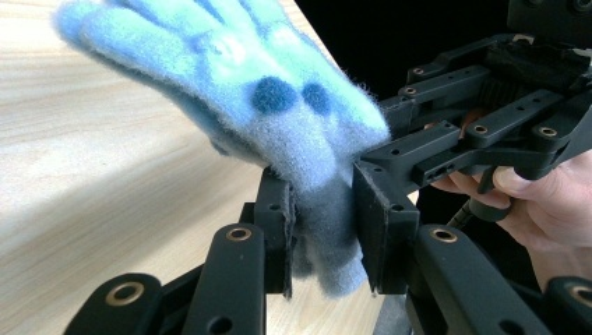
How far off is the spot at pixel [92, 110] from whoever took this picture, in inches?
7.5 in
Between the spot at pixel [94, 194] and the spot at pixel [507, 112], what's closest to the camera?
the spot at pixel [507, 112]
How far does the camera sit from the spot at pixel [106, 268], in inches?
6.3 in
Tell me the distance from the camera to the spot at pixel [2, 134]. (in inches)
6.0 in
